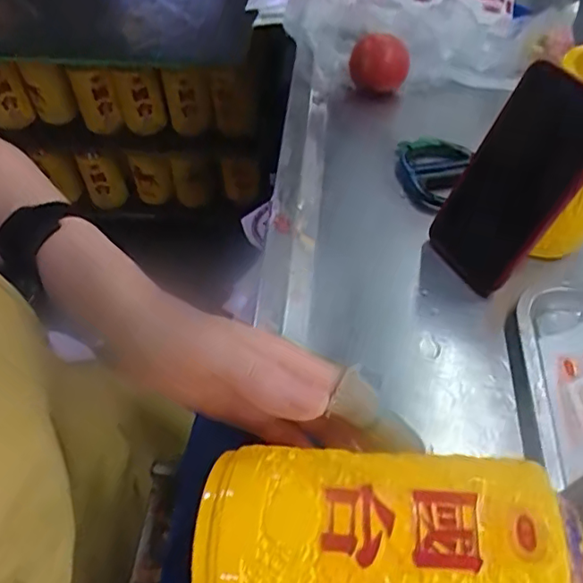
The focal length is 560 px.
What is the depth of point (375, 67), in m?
0.628
